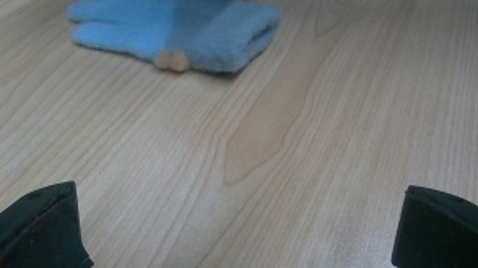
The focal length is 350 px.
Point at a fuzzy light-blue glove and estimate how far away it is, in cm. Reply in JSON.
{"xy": [200, 31], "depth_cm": 18.8}
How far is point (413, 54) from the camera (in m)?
0.203
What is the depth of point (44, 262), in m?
0.076
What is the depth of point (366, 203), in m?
0.140
